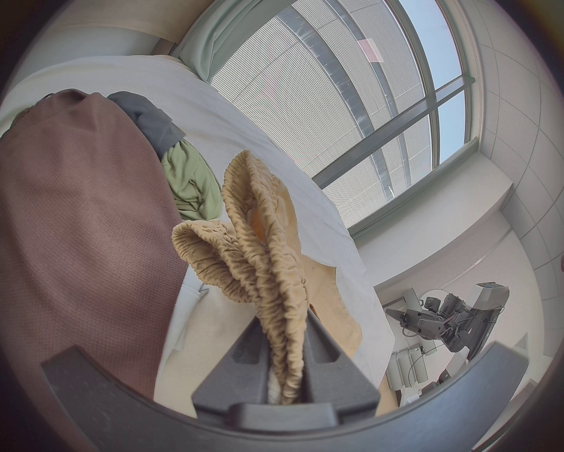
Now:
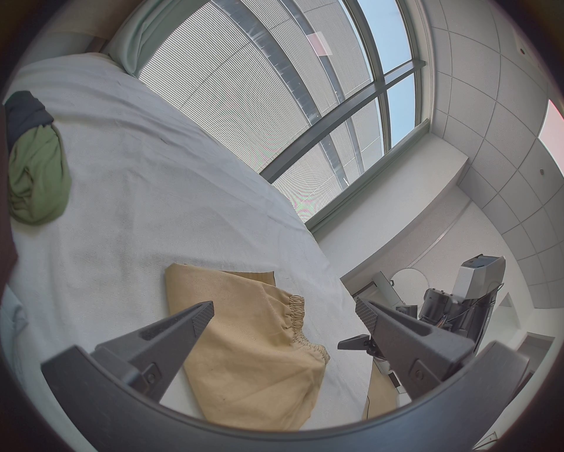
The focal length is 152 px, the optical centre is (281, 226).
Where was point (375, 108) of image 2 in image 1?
[426, 122]
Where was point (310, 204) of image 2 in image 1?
[354, 211]
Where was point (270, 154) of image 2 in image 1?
[324, 161]
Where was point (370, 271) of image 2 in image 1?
[402, 286]
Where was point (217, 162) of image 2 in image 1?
[286, 171]
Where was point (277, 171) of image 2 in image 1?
[328, 178]
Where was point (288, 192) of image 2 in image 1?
[335, 199]
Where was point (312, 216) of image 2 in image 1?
[355, 223]
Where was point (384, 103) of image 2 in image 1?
[435, 118]
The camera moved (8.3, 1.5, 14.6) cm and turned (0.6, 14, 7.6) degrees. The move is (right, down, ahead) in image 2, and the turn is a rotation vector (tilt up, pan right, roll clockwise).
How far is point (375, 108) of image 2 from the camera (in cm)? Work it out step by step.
In image 1: (426, 122)
Lens distortion: too large to triangulate
Depth: about 131.8 cm
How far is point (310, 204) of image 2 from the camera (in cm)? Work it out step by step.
In image 1: (354, 211)
Lens distortion: small
Corrected for the turn = (354, 211) rotated by (-0.6, -14, -7.6) degrees = (310, 207)
Shift in y = 207 - 204 = 3 px, too small to triangulate
Depth: about 200.1 cm
